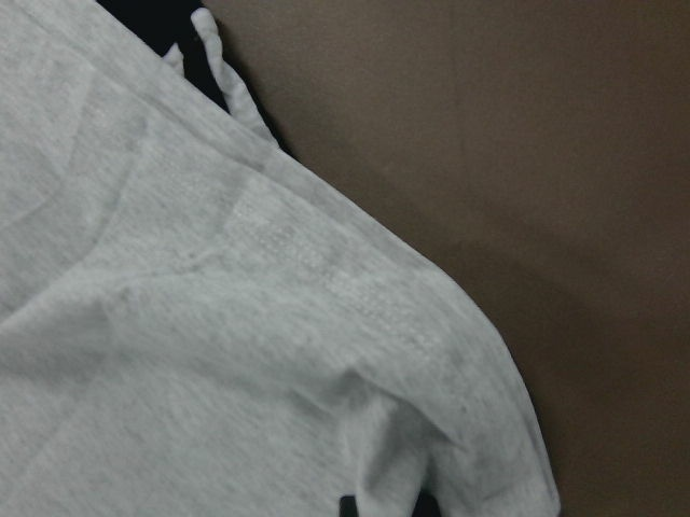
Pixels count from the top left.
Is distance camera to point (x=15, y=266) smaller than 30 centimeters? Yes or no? yes
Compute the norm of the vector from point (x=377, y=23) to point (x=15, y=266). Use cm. 16
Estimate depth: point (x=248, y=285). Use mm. 159
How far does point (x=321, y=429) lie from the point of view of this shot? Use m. 0.16
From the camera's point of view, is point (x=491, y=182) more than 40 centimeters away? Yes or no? no
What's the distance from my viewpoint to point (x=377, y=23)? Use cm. 17
